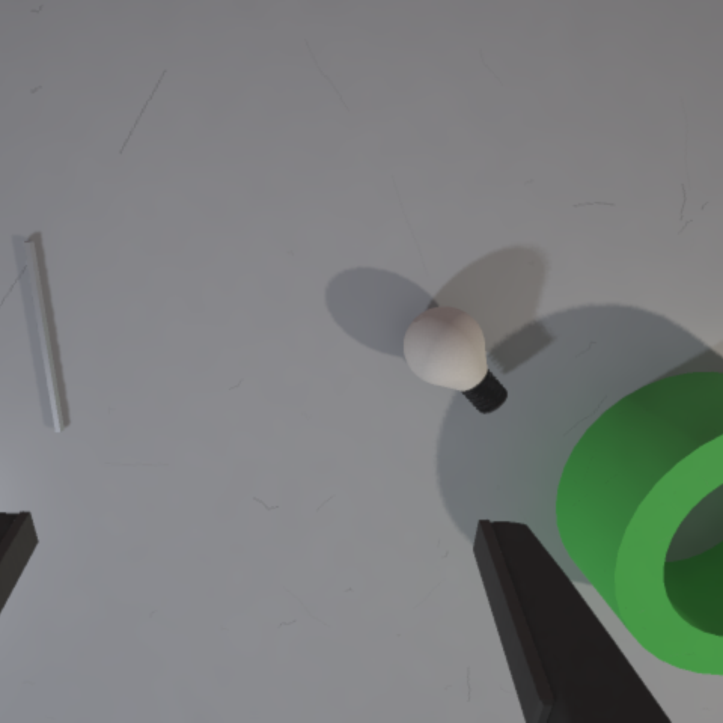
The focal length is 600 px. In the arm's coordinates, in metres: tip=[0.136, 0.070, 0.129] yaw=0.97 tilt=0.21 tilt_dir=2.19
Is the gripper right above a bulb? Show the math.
Bulb: pixel (452, 356)
Where the gripper would land: (259, 344)
Error right in the image ≈ 0.069 m
Error up in the image ≈ 0.004 m
Image right, in the arm's axes = (cos(yaw), sin(yaw)) = (cos(0.97), sin(0.97)) = (0.565, 0.825)
Image up, in the arm's axes = (-sin(yaw), cos(yaw)) = (-0.825, 0.565)
Move = error right × image right + error up × image up = 0.069 × (0.565, 0.825) + 0.004 × (-0.825, 0.565) = (0.036, 0.059) m
Target = tip + move = (0.136, 0.070) + (0.036, 0.059) = (0.172, 0.129) m
Distance to move = √(0.036² + 0.059²) = 0.069 m
Lined up (within 0.02 m)? 0.069 ≥ 0.02, so no
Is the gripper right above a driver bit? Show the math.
Driver bit: pixel (44, 335)
Where the gripper would land: (259, 344)
Error right in the image ≈ -0.082 m
Error up in the image ≈ 0.005 m
Image right, in the arm's axes = (cos(yaw), sin(yaw)) = (cos(0.97), sin(0.97)) = (0.565, 0.825)
Image up, in the arm's axes = (-sin(yaw), cos(yaw)) = (-0.825, 0.565)
Move = error right × image right + error up × image up = -0.082 × (0.565, 0.825) + 0.005 × (-0.825, 0.565) = (-0.050, -0.065) m
Target = tip + move = (0.136, 0.070) + (-0.050, -0.065) = (0.086, 0.005) m
Distance to move = √((-0.050)² + (-0.065)²) = 0.082 m
Lined up (within 0.02 m)? 0.082 ≥ 0.02, so no
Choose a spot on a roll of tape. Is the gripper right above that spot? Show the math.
Roll of tape: pixel (649, 496)
Where the gripper would land: (259, 344)
Error right in the image ≈ 0.139 m
Error up in the image ≈ -0.044 m
Image right, in the arm's axes = (cos(yaw), sin(yaw)) = (cos(0.97), sin(0.97)) = (0.565, 0.825)
Image up, in the arm's axes = (-sin(yaw), cos(yaw)) = (-0.825, 0.565)
Move = error right × image right + error up × image up = 0.139 × (0.565, 0.825) + (-0.044) × (-0.825, 0.565) = (0.115, 0.090) m
Target = tip + move = (0.136, 0.070) + (0.115, 0.090) = (0.251, 0.160) m
Distance to move = √(0.115² + 0.090²) = 0.146 m
Lined up (within 0.02 m)? 0.146 ≥ 0.02, so no
